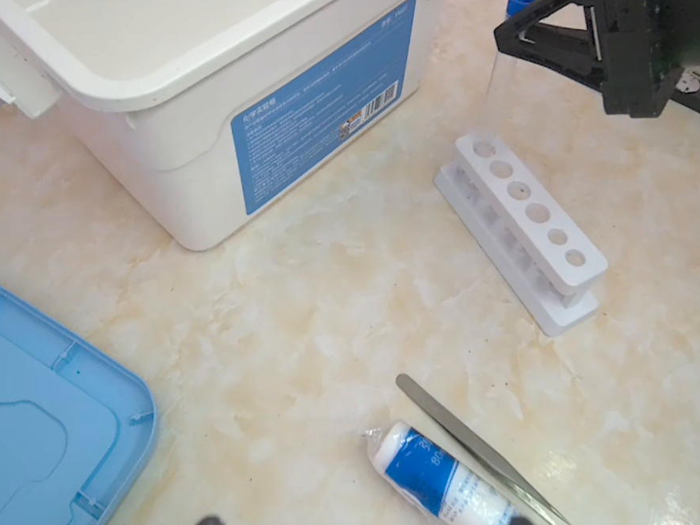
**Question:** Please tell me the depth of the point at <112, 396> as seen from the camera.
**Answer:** 14.0 inches.

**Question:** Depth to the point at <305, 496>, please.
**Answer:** 13.0 inches.

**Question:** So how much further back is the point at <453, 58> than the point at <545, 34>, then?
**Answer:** 8.9 inches.

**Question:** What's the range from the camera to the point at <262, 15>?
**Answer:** 11.4 inches.

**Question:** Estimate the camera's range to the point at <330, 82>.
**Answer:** 15.1 inches.

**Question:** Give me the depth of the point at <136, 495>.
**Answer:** 13.0 inches.

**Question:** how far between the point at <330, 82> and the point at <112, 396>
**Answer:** 9.8 inches.

